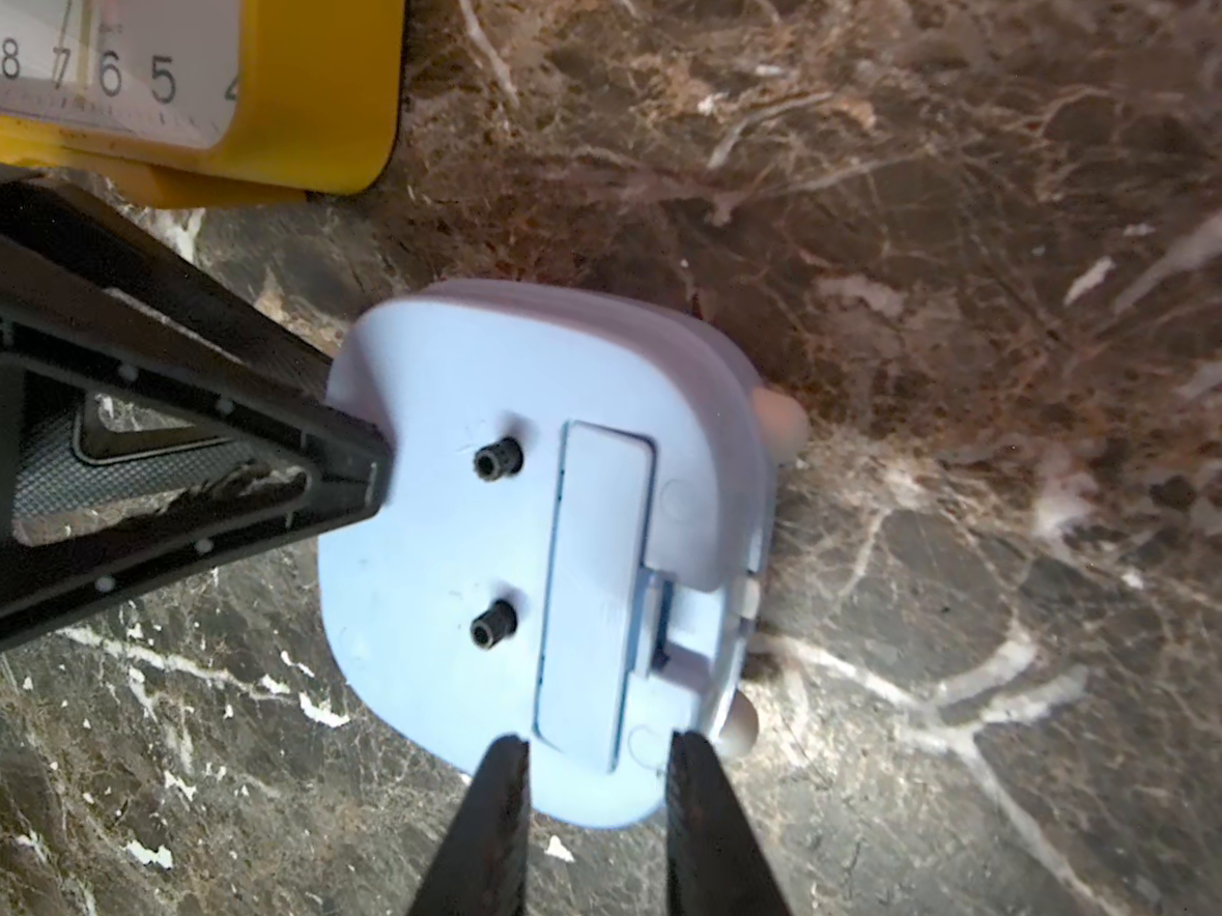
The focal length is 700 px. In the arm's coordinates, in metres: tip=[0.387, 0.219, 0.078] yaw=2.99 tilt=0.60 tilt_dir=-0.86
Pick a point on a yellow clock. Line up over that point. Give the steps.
Yellow clock: pixel (195, 72)
Going straight down, the gripper lands at: (663, 678)
Gap right in the image ~ -0.124 m
Gap up in the image ~ 0.109 m
Image right, in the arm's axes = (cos(yaw), sin(yaw)) = (cos(2.99), sin(2.99)) = (-0.989, 0.151)
Image up, in the arm's axes = (-sin(yaw), cos(yaw)) = (-0.151, -0.989)
Move = gap right * image right + gap up * image up = -0.124 * (-0.989, 0.151) + 0.109 * (-0.151, -0.989) = (0.106, -0.127) m
Target = tip + move = (0.387, 0.219) + (0.106, -0.127) = (0.493, 0.092) m
Distance to move = sqrt(0.106**2 + (-0.127)**2) = 0.165 m
Already lined up (within 0.02 m)? 0.165 >= 0.02, so no
